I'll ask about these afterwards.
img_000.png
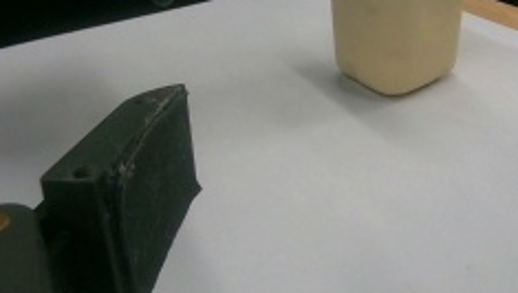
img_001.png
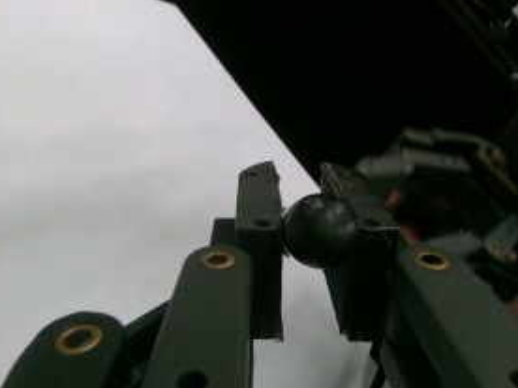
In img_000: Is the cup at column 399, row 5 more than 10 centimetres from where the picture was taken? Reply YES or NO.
YES.

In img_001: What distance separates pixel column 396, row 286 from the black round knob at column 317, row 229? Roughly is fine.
2 centimetres.

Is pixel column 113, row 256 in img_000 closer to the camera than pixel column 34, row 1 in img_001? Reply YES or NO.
YES.

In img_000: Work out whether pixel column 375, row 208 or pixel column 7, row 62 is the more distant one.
Pixel column 7, row 62.

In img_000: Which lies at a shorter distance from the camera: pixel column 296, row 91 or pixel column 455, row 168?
Pixel column 455, row 168.

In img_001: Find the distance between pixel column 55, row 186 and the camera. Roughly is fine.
24 centimetres.

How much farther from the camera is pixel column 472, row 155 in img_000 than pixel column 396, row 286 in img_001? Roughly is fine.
23 centimetres.

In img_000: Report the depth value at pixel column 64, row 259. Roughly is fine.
7 centimetres.

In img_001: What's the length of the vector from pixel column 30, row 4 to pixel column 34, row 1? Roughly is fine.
1 centimetre.

